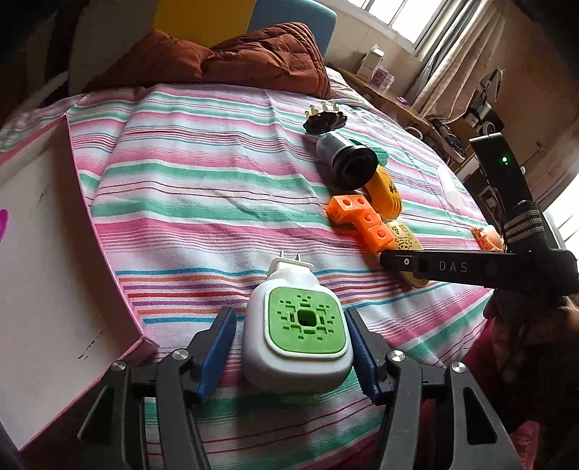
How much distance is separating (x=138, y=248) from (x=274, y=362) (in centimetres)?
11.0

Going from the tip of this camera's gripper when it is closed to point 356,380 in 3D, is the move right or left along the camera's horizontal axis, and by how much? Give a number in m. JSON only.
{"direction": "right", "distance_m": 0.046}

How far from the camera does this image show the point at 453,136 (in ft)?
3.890

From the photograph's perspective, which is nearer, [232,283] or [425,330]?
[232,283]

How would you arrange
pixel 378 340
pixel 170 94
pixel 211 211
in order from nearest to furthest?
pixel 378 340, pixel 211 211, pixel 170 94

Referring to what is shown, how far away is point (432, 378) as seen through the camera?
62 millimetres

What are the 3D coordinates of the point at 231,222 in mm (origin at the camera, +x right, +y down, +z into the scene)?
(-41, -22, 161)

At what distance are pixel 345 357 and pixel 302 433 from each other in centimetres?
6.5

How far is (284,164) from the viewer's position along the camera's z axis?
8.66 inches

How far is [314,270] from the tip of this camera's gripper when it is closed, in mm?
43

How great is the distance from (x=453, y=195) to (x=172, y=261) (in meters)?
0.523

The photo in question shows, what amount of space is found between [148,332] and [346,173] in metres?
0.226

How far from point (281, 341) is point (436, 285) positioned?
21.6 centimetres

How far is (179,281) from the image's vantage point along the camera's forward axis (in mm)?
122

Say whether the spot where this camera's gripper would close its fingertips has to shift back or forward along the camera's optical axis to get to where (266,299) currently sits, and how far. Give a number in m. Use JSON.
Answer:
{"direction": "back", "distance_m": 0.034}

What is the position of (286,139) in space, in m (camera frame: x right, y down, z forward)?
(-0.001, -0.143, 0.255)

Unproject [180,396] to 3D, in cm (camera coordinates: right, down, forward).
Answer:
(-3.3, 4.4, 5.2)

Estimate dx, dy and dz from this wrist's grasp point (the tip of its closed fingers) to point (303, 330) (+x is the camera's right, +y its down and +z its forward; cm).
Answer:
(0.7, -0.3, -4.3)

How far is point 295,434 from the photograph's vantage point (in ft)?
0.317

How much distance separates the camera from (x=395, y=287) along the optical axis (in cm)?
18.5

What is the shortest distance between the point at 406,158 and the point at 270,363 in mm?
487

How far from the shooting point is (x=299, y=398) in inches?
3.44

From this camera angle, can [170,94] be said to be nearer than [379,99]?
Yes

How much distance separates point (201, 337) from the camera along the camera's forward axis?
8.6 centimetres

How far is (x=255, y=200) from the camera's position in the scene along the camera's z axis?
0.595ft

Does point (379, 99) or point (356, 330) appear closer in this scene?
point (356, 330)

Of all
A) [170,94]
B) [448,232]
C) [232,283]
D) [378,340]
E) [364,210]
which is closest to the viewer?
[378,340]
